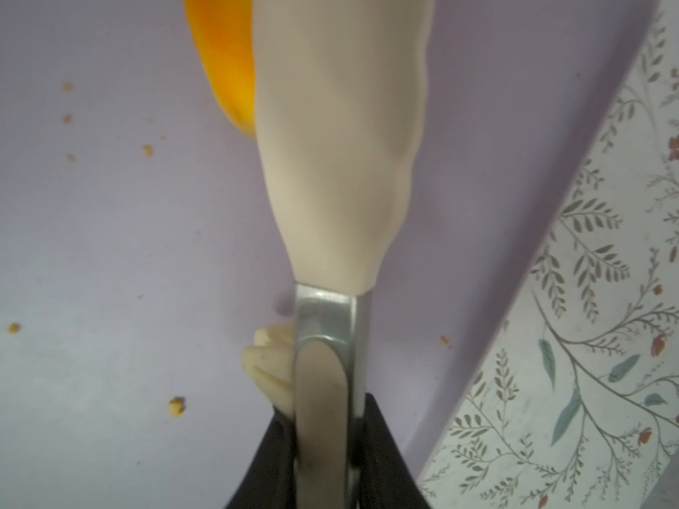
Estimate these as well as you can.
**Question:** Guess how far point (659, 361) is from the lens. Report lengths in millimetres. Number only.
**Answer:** 218

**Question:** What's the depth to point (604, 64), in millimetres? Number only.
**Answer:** 139

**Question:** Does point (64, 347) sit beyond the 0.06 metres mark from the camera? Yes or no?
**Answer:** Yes

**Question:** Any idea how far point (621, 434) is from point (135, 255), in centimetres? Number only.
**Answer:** 32.9

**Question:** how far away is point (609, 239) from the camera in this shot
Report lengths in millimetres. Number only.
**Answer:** 174

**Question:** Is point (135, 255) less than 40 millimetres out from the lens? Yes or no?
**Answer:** No

